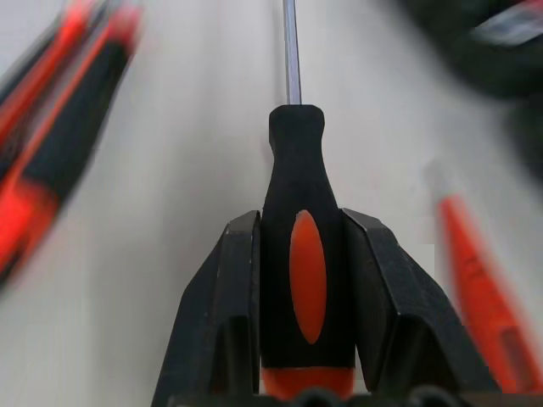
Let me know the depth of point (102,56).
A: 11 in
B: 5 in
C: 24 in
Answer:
B
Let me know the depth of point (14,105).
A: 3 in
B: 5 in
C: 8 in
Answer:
B
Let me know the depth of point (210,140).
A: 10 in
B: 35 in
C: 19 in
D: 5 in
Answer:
D
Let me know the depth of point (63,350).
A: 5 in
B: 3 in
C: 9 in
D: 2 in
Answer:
B
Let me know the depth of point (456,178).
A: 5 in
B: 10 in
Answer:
A
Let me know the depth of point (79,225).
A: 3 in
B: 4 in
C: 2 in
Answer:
B
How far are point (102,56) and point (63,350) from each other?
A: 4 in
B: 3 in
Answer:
A
